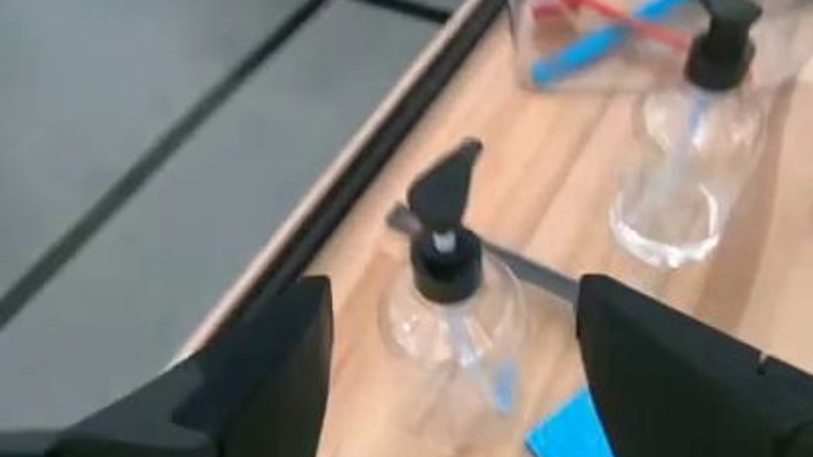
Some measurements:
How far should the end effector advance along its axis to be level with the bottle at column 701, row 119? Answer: 0.246 m
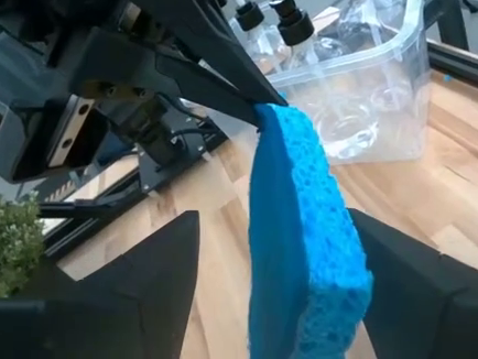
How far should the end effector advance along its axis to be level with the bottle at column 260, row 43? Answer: 0.361 m
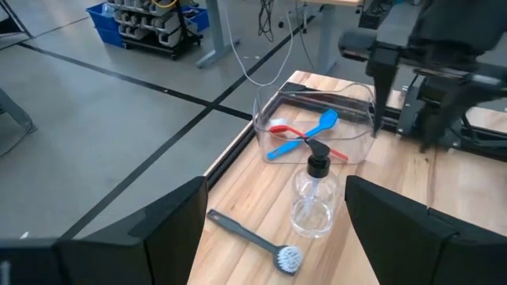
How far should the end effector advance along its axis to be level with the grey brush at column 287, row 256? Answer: 0.214 m
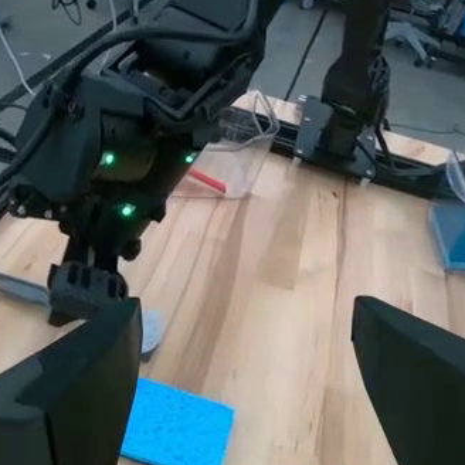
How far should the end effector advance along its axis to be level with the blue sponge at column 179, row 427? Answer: 0.199 m
